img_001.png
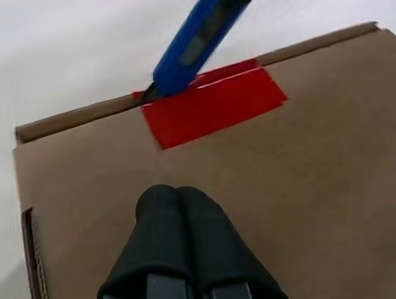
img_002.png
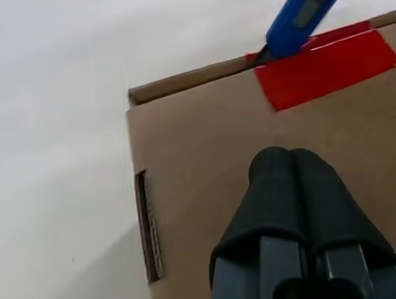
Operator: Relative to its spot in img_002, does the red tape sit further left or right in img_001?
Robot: left
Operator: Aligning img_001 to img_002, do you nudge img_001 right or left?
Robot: right
